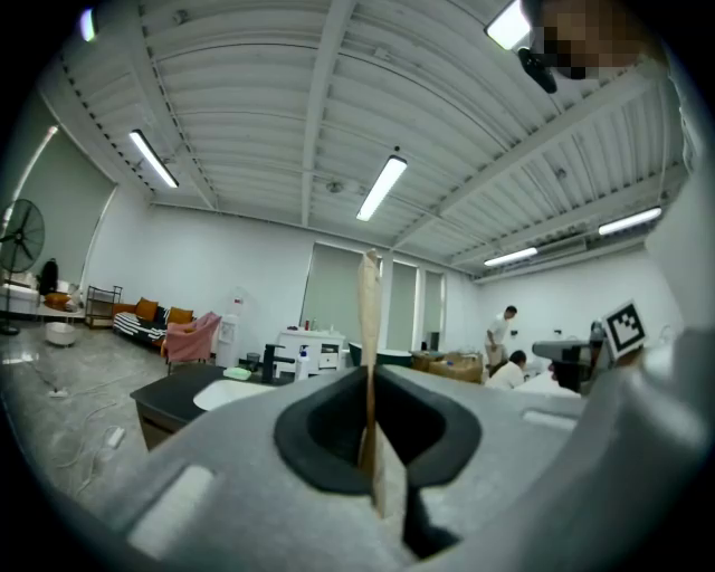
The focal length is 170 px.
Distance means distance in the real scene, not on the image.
distance from the spot at pixel (492, 297) to the spot at pixel (260, 305) is roughly 5.53 m
The 3D distance between the spot at pixel (248, 194) and the spot at pixel (504, 267) comes to 5.93 m.
The segment joining the spot at pixel (480, 342) and the spot at pixel (306, 308) has a length of 4.59 m.
Seen from the camera, the spot at pixel (248, 194) lies at a depth of 2.29 m.
